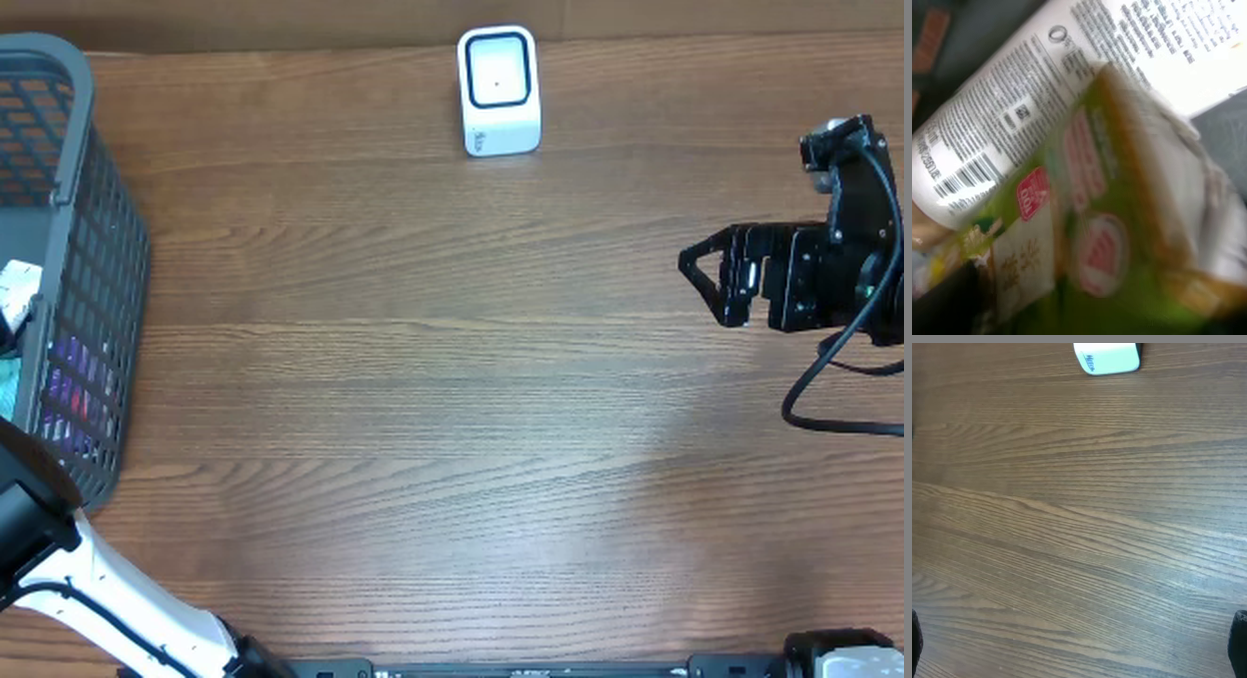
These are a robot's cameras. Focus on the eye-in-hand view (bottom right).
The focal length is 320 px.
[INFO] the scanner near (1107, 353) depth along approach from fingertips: 41.9 cm
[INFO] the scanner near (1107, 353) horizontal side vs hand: right
